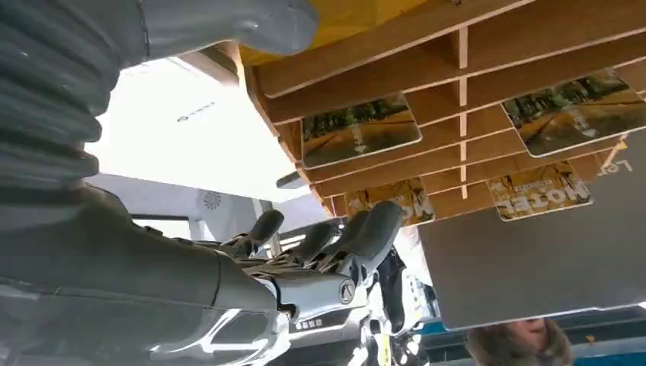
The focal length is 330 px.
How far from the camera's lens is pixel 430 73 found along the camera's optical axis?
6.49 inches

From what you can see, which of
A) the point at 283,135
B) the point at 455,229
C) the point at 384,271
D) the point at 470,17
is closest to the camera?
the point at 470,17

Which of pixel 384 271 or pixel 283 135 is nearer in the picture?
pixel 283 135

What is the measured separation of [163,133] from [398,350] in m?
2.14

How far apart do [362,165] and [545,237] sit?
0.738 ft

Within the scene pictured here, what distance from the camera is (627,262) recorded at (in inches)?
11.26

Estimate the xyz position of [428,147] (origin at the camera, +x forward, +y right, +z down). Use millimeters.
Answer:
(205, 65, -24)

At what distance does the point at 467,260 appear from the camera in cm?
33.6

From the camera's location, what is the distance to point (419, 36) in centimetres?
14.6

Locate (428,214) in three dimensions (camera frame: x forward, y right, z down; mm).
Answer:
(211, 67, 19)

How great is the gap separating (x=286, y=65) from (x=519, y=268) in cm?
29.2

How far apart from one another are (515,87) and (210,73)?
17.4 cm

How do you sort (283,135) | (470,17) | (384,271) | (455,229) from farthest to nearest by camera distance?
1. (384,271)
2. (455,229)
3. (283,135)
4. (470,17)

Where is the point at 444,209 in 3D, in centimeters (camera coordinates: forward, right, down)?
(26.9, 9.9, 2.0)

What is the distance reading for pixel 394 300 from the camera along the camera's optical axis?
76.61 inches

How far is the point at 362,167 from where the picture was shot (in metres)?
0.21

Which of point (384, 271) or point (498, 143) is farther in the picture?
point (384, 271)

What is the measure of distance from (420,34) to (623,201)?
0.30m

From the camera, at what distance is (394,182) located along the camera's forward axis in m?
0.23

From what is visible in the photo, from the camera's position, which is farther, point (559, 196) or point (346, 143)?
point (559, 196)

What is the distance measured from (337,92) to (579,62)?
0.13 meters

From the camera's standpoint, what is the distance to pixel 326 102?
172 mm

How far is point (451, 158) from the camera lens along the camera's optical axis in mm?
222
